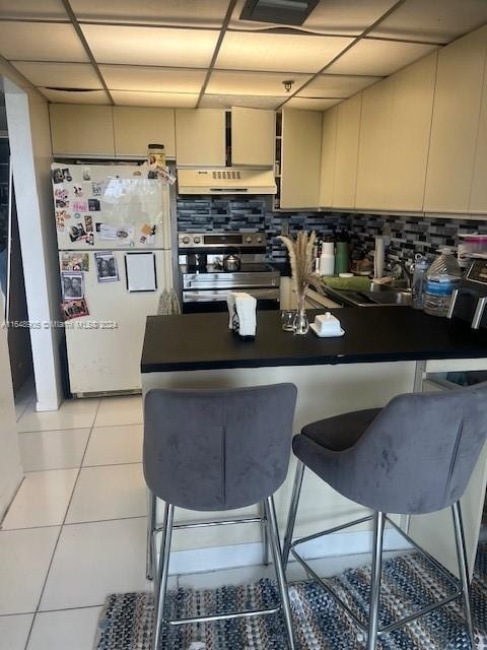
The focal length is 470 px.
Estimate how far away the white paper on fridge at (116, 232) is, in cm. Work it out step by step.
Opposite edges: (99, 232), (134, 236)
Actual size ~ 24.7 cm
Apparent size = sqrt((134 - 99)**2 + (236 - 232)**2) = 35 px
Distance from the camera = focal length * actual size / apparent size = 470 * 24.7 / 35 = 331.7 cm
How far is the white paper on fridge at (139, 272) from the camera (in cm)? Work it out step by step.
Opposite edges: (141, 252), (141, 292)
Actual size ~ 29.2 cm
Apparent size = 292 - 252 = 40 px
Distance from the camera = focal length * actual size / apparent size = 470 * 29.2 / 40 = 343.1 cm
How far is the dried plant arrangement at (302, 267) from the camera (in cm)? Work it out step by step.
Opposite edges: (282, 234), (303, 297)
Actual size ~ 23.8 cm
Apparent size = sqrt((303 - 282)**2 + (297 - 234)**2) = 66 px
Distance from the camera = focal length * actual size / apparent size = 470 * 23.8 / 66 = 169.5 cm
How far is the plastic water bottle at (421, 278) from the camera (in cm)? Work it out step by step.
Opposite edges: (422, 255), (413, 306)
Actual size ~ 25.3 cm
Apparent size = sqrt((422 - 413)**2 + (306 - 255)**2) = 52 px
Distance from the camera = focal length * actual size / apparent size = 470 * 25.3 / 52 = 228.7 cm
